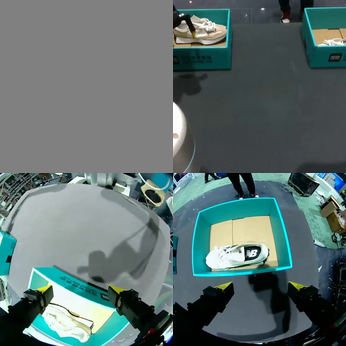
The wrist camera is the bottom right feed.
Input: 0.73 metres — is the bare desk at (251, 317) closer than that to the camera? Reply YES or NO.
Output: YES
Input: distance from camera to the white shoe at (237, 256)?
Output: 27.2 centimetres
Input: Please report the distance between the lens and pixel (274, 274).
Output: 36.5 centimetres
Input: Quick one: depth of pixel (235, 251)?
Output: 27.8 centimetres
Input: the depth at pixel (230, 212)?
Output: 30.5 centimetres
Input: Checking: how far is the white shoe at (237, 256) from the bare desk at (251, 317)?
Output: 34.4 centimetres
